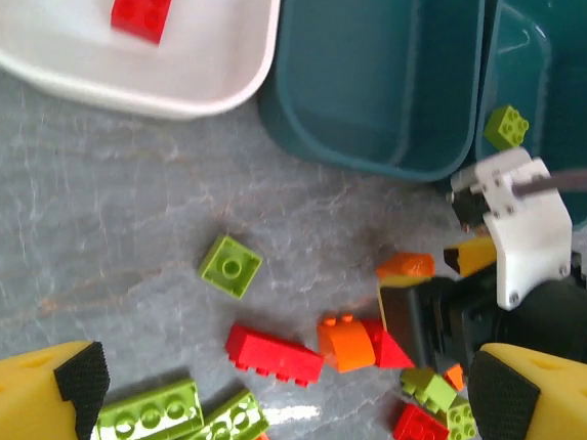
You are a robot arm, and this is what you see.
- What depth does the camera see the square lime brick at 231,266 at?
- 27.6 centimeters.
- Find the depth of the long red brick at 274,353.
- 27.3 centimeters.
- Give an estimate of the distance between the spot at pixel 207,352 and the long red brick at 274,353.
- 4.9 centimeters.
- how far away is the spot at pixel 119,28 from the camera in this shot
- 25.6 centimeters.
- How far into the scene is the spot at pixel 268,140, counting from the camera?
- 30.7 centimeters.
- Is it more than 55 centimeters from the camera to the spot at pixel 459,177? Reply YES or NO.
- NO.
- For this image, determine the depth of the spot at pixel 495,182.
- 20.3 centimeters.
